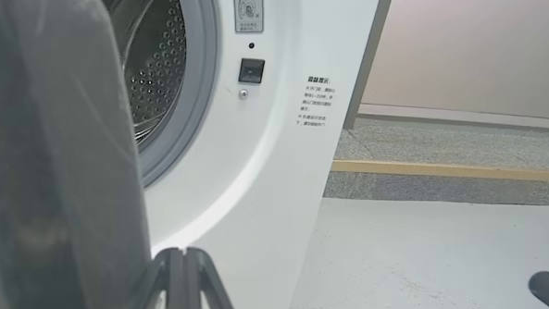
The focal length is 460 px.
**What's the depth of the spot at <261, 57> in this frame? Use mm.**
Somewhere near 431 mm.

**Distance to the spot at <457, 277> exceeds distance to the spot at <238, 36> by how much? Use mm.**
643 mm farther.

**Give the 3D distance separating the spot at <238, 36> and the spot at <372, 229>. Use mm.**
Straight line: 855 mm.

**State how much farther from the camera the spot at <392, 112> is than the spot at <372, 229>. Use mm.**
Roughly 406 mm farther from the camera.

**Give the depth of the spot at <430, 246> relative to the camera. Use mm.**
I'd say 1153 mm.

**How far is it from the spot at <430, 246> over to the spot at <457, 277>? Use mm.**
It's about 110 mm.

